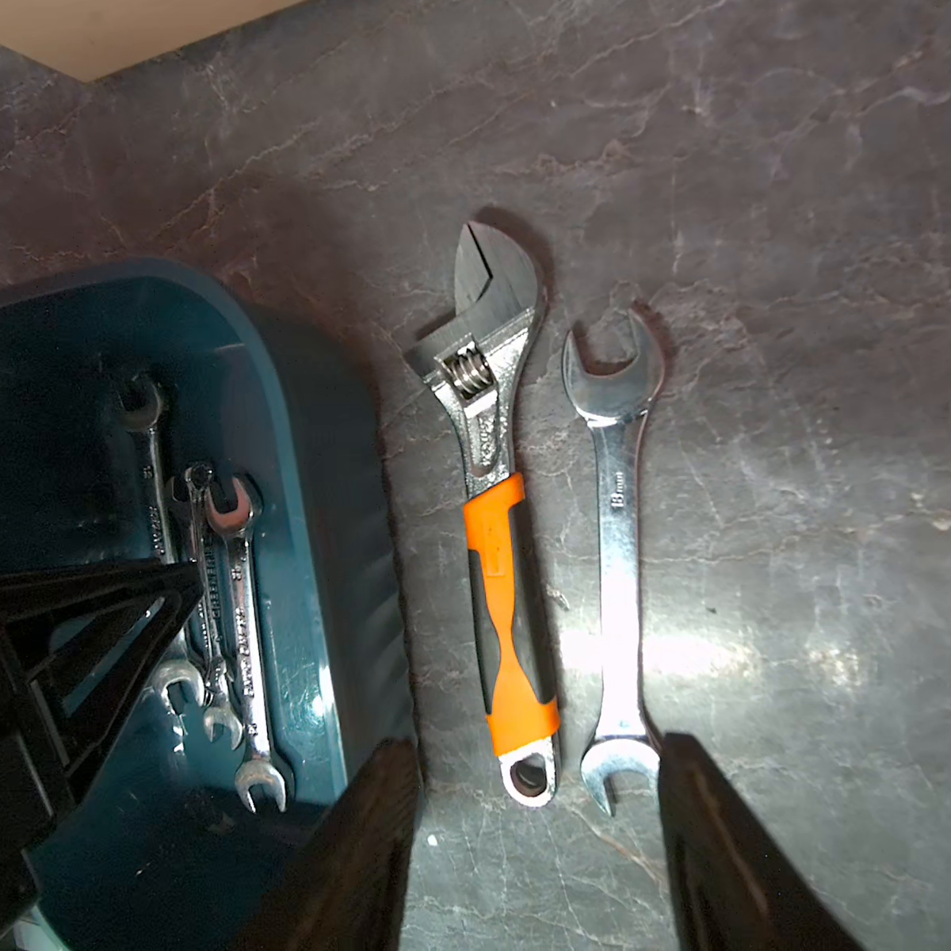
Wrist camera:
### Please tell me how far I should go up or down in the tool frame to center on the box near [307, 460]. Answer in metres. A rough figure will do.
up 0.02

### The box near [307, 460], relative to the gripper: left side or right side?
left

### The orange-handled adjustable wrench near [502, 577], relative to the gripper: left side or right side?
left

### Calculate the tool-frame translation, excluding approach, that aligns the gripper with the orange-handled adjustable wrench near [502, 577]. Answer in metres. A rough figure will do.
left 0.01; down 0.03

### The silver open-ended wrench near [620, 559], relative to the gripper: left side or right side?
right

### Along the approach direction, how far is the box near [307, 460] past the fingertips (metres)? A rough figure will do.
0.08

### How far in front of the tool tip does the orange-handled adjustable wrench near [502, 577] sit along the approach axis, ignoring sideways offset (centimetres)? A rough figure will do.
9

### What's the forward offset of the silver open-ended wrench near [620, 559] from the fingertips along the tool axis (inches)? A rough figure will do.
4

